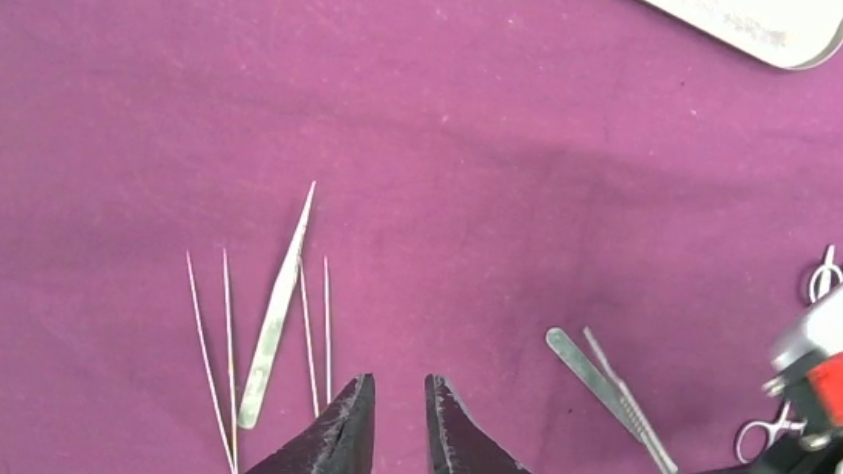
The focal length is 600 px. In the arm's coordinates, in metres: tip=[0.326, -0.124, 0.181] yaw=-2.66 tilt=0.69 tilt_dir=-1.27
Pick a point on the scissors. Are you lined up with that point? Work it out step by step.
Scissors: pixel (752, 425)
Spot straight below the gripper: (364, 278)
Gap right in the picture ≈ 0.236 m
Gap up in the picture ≈ -0.095 m
Picture right, in the arm's axes = (cos(yaw), sin(yaw)) = (cos(-2.66), sin(-2.66)) = (-0.886, -0.463)
Picture up, in the arm's axes = (-sin(yaw), cos(yaw)) = (0.463, -0.886)
Move = gap right · picture right + gap up · picture up = 0.236 · (-0.886, -0.463) + (-0.095) · (0.463, -0.886) = (-0.253, -0.025) m
New position = tip + move = (0.326, -0.124) + (-0.253, -0.025) = (0.073, -0.149) m
Distance to move = √((-0.253)² + (-0.025)²) = 0.254 m
Lined up (within 0.02 m)? 0.254 ≥ 0.02, so no
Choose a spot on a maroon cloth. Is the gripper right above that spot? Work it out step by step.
Maroon cloth: pixel (536, 155)
Spot straight below the gripper: (364, 278)
Gap right in the picture ≈ 0.089 m
Gap up in the picture ≈ 0.064 m
Picture right, in the arm's axes = (cos(yaw), sin(yaw)) = (cos(-2.66), sin(-2.66)) = (-0.886, -0.463)
Picture up, in the arm's axes = (-sin(yaw), cos(yaw)) = (0.463, -0.886)
Move = gap right · picture right + gap up · picture up = 0.089 · (-0.886, -0.463) + 0.064 · (0.463, -0.886) = (-0.049, -0.098) m
New position = tip + move = (0.326, -0.124) + (-0.049, -0.098) = (0.277, -0.222) m
Distance to move = √((-0.049)² + (-0.098)²) = 0.110 m
Lined up (within 0.02 m)? 0.110 ≥ 0.02, so no
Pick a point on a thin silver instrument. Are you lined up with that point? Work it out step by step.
Thin silver instrument: pixel (559, 343)
Spot straight below the gripper: (364, 278)
Gap right in the picture ≈ 0.108 m
Gap up in the picture ≈ -0.038 m
Picture right, in the arm's axes = (cos(yaw), sin(yaw)) = (cos(-2.66), sin(-2.66)) = (-0.886, -0.463)
Picture up, in the arm's axes = (-sin(yaw), cos(yaw)) = (0.463, -0.886)
Move = gap right · picture right + gap up · picture up = 0.108 · (-0.886, -0.463) + (-0.038) · (0.463, -0.886) = (-0.113, -0.016) m
New position = tip + move = (0.326, -0.124) + (-0.113, -0.016) = (0.213, -0.140) m
Distance to move = √((-0.113)² + (-0.016)²) = 0.114 m
Lined up (within 0.02 m)? 0.114 ≥ 0.02, so no
